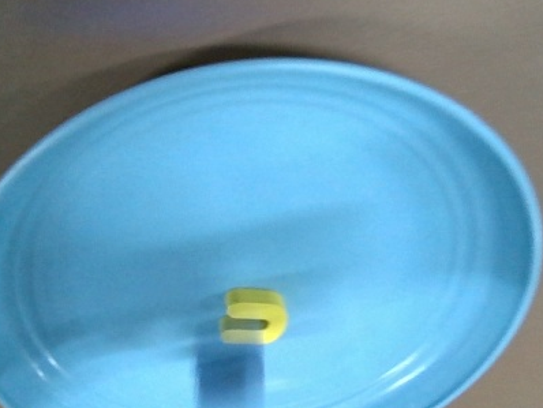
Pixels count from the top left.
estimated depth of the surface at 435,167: 17.3 cm
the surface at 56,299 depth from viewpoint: 18.6 cm
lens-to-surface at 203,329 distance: 20.7 cm
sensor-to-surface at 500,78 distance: 16.7 cm
